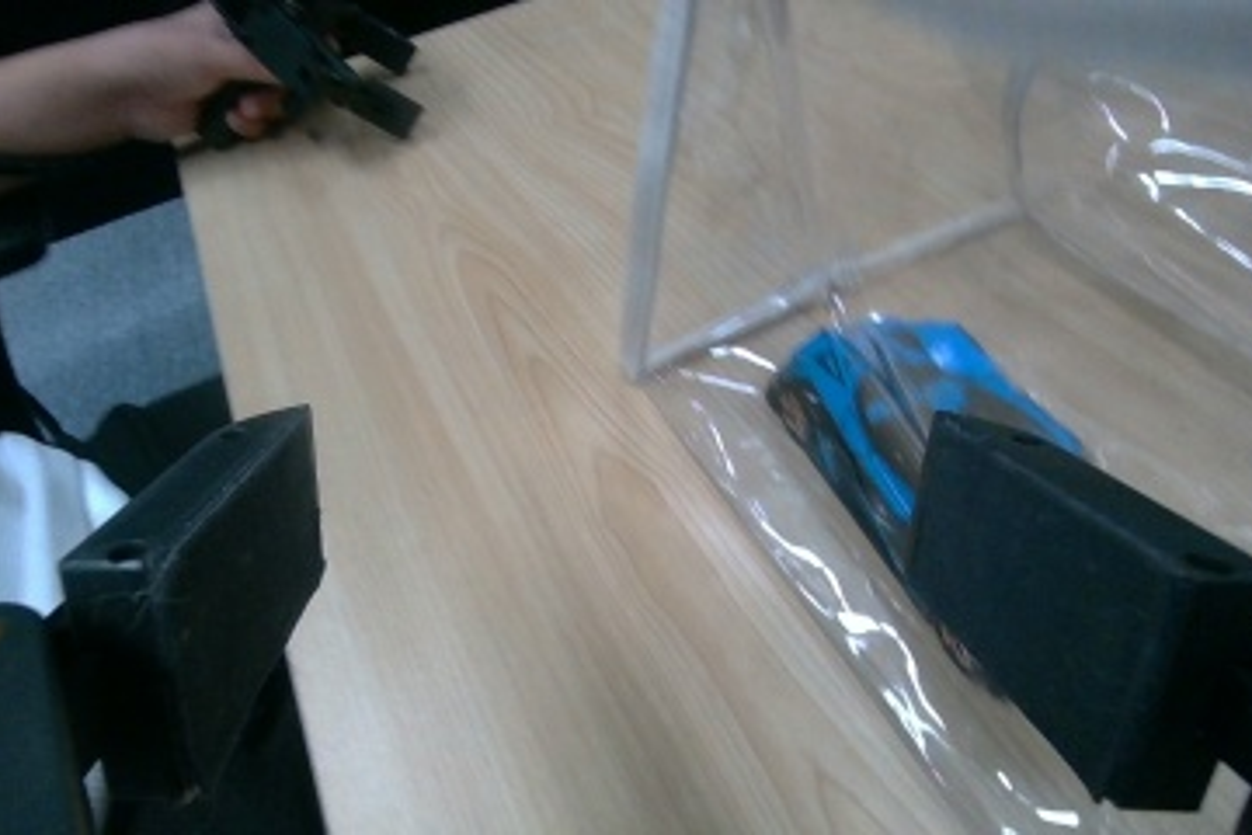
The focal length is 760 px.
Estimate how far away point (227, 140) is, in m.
0.490
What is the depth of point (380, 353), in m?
0.340
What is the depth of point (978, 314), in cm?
30.4
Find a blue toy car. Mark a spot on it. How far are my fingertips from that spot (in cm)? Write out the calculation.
Where the fingertips would meet: pixel (597, 461), depth ≈ 11.2 cm
Blue toy car: pixel (878, 374), depth ≈ 26.0 cm
Forward = object depth - fingertip depth = 26.0 - 11.2 = 14.8 cm
Right of the fingertips ≈ 10.9 cm
Down from the fingertips ≈ -2.1 cm
Straight-line distance = √(forward² + right² + down²) = √(14.8² + 10.9² + (-2.1)²) = 18.5 cm
